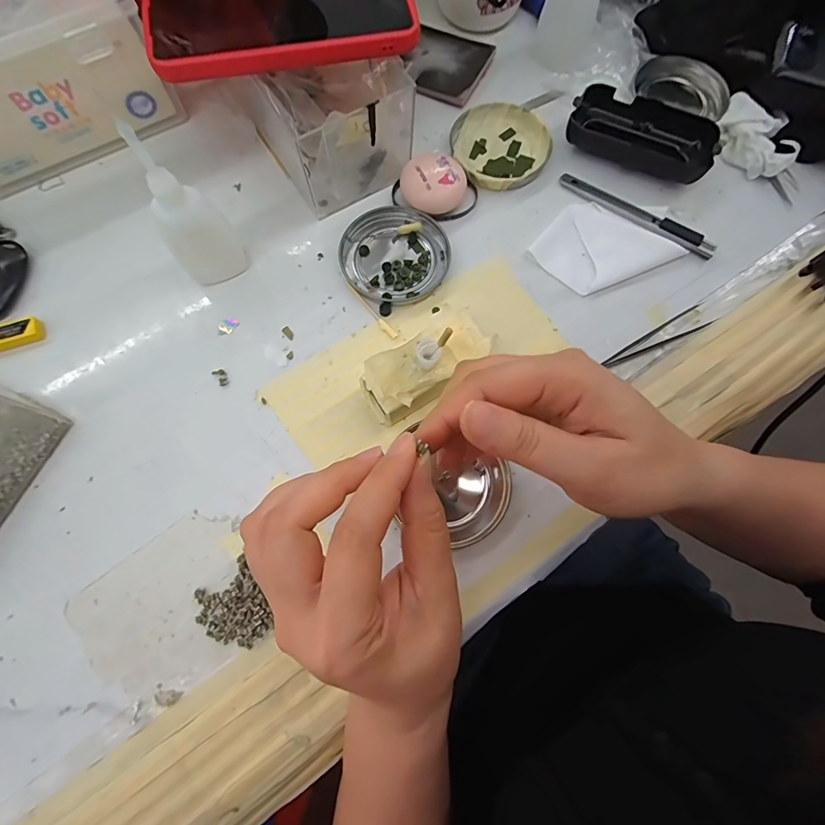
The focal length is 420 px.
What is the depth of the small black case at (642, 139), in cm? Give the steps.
Endpoints: (571, 112), (714, 158)
Physical size ≈ 11.8 cm
Size in the image = √((714 - 571)² + (158 - 112)²) = 150 px
Distance from the camera = focal length × physical size / size in the image = 420 × 11.8 / 150 = 33.0 cm
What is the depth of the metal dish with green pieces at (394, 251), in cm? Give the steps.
Endpoints: (338, 256), (451, 256)
Physical size ≈ 8.4 cm
Size in the image = 451 - 338 = 113 px
Distance from the camera = focal length × physical size / size in the image = 420 × 8.4 / 113 = 31.2 cm
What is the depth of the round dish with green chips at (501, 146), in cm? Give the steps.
Endpoints: (450, 145), (552, 145)
Physical size ≈ 8.2 cm
Size in the image = 552 - 450 = 102 px
Distance from the camera = focal length × physical size / size in the image = 420 × 8.2 / 102 = 33.8 cm
